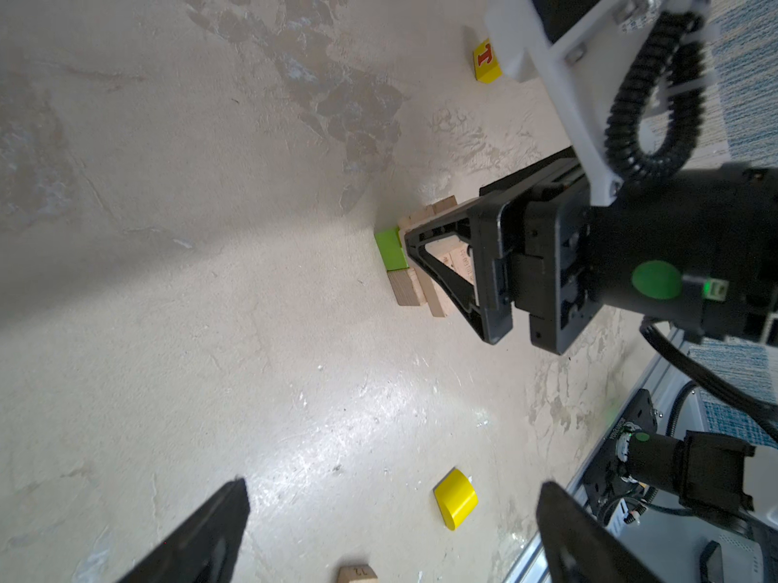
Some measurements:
In tool terms, how much left/right and up/down until the tool tip points at the lime-green brick @ <387, 237>, in millimeters? Return JSON. Positive means left and up.
Answer:
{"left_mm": 2, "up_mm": 3}
How far does the hand need to go straight ahead to be even with the lime-green brick @ <387, 237>, in millimeters? Return JSON.
Answer:
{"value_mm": 177}
